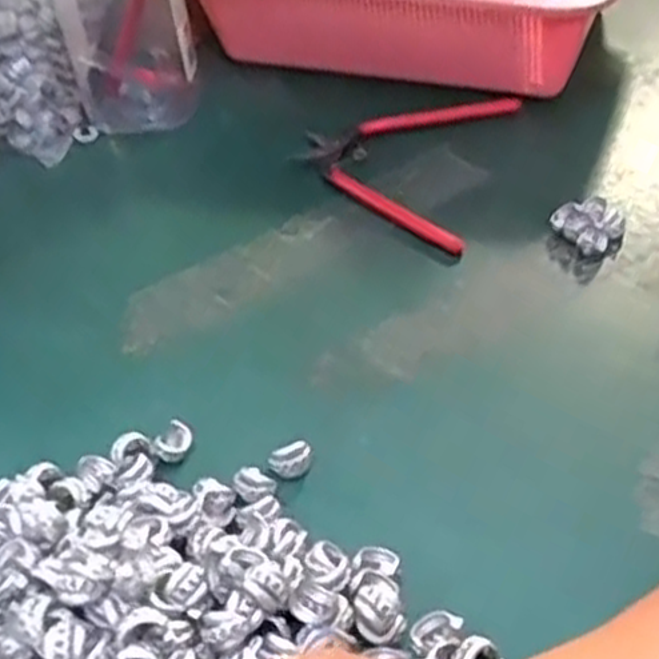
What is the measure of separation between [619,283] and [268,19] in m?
0.296

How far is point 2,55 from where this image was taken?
0.587 meters

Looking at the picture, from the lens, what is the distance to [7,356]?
48.2cm

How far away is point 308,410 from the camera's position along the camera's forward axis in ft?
1.428

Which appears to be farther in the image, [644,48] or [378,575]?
[644,48]

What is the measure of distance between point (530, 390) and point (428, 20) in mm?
264

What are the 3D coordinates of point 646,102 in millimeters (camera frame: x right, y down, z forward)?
(197, -141, 587)

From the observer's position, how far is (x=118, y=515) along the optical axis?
14.77 inches

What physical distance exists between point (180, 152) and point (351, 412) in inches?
9.99

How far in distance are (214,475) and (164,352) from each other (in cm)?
8.3

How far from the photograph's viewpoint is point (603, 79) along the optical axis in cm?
62.4

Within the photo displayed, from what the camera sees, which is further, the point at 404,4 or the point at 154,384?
the point at 404,4

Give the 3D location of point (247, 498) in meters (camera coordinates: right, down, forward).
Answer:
(-0.033, 0.068, 0.393)

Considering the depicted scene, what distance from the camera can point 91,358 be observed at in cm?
47.8

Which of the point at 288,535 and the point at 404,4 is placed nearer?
the point at 288,535

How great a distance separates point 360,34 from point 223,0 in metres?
0.097

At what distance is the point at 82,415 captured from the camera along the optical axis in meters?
0.449

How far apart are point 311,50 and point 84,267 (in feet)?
0.711

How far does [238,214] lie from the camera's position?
1.817 feet

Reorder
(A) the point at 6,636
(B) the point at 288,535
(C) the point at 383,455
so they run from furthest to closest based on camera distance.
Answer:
(C) the point at 383,455 → (B) the point at 288,535 → (A) the point at 6,636

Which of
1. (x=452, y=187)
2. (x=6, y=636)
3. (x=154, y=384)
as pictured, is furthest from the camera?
(x=452, y=187)

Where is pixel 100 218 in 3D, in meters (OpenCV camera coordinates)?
(-0.134, -0.065, 0.566)

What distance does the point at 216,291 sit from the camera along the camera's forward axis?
50.1 centimetres
